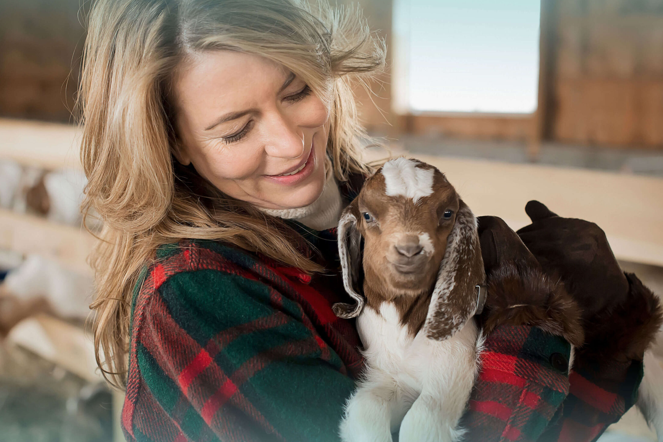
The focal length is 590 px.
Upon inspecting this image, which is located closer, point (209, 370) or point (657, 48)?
point (209, 370)

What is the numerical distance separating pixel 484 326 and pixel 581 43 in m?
2.33

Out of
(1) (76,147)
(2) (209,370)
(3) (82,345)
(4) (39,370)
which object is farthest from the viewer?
(4) (39,370)

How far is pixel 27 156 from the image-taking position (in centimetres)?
205

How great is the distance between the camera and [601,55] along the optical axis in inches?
115

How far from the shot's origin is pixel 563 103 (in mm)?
3023

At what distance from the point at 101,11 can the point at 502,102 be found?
1.27 feet

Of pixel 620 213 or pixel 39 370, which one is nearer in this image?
pixel 620 213

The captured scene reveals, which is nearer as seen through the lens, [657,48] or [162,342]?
[162,342]

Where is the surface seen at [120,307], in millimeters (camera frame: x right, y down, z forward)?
(-255, 104, 710)

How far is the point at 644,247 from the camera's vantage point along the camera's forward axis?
0.62m

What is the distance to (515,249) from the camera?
56 cm

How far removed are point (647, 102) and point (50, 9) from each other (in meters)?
2.88

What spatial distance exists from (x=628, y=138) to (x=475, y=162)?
2897 millimetres

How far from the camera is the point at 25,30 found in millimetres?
1375

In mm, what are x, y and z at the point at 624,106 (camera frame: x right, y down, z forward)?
(1503, -586, 3017)

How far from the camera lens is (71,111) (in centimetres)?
74

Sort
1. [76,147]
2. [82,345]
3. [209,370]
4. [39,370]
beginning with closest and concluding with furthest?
1. [209,370]
2. [76,147]
3. [82,345]
4. [39,370]

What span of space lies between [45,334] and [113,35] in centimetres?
173

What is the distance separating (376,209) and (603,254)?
0.24 metres

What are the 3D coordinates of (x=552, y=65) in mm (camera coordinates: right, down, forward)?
(870, -612, 2318)

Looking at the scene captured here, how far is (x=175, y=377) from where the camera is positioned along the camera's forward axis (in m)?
0.55

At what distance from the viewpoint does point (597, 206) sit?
638 millimetres
